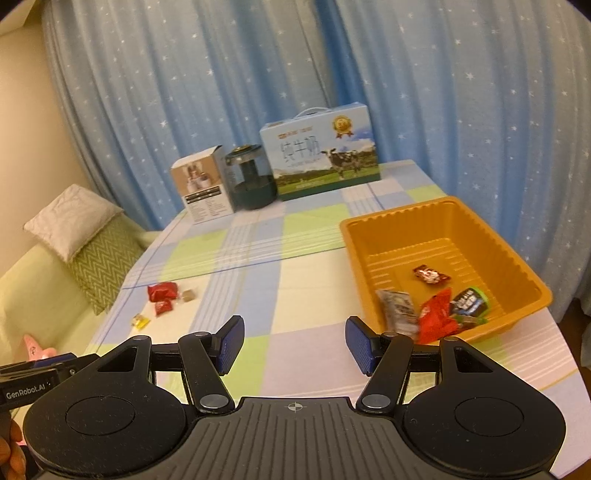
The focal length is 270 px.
Between the spot at pixel (172, 109) and the spot at pixel (151, 257), which is further from where the shot was taken? -> The spot at pixel (172, 109)
Distance to the spot at pixel (324, 278) exceeds distance to the spot at pixel (204, 346) by how much, in inches? -> 14 inches
Range to the spot at pixel (86, 304), in inches? -> 46 inches
